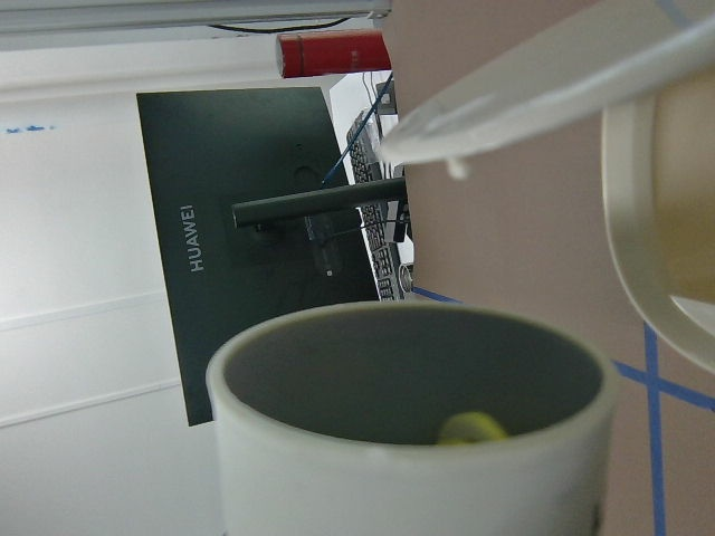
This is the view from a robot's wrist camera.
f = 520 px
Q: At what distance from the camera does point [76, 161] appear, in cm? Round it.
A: Depth: 232 cm.
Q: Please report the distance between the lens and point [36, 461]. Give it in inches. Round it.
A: 92 in or so.
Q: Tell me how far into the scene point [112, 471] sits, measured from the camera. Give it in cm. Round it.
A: Roughly 243 cm from the viewpoint.
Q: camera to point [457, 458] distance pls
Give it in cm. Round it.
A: Roughly 8 cm.
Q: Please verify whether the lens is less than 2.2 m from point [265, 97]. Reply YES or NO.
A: YES
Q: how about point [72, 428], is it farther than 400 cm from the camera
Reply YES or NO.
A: NO
